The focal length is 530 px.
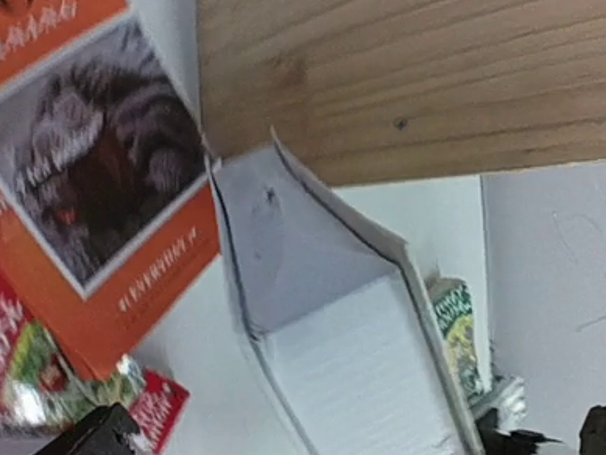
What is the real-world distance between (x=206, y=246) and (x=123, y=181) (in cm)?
8.1

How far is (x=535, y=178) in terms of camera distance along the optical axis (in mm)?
824

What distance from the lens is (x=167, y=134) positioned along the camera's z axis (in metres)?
0.363

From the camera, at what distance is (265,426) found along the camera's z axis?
0.500m

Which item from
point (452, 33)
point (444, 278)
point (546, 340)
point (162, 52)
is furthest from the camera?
point (546, 340)

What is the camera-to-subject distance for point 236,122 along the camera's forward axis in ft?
1.401

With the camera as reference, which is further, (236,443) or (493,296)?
(493,296)

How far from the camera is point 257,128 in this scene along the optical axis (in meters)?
0.410

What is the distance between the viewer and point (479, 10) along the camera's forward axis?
27.2 centimetres

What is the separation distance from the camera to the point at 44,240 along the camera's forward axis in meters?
0.303

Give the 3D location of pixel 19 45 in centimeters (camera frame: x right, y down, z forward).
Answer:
(-17.7, -10.6, 28.2)

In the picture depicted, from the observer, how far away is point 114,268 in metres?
0.337

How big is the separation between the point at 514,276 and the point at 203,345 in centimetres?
61.7

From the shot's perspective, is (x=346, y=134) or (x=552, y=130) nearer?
(x=552, y=130)

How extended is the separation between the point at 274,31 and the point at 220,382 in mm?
305

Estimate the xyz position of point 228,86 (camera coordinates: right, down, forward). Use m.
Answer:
(-0.064, -0.117, 0.430)

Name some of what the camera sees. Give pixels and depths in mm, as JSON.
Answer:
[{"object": "book", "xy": [47, 119], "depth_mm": 300}]

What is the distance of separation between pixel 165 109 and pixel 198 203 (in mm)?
72
